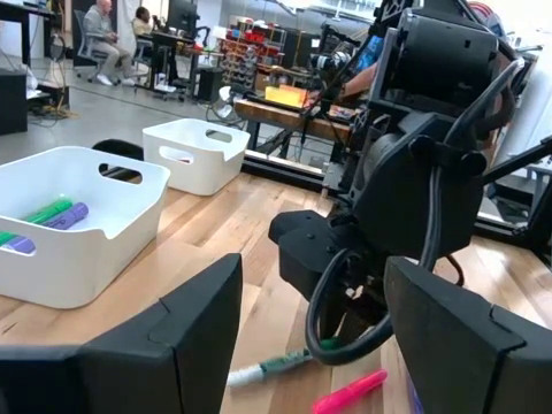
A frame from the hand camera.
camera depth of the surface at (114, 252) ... 35.0 cm
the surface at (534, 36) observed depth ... 335.4 cm
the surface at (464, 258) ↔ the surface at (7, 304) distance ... 60.5 cm
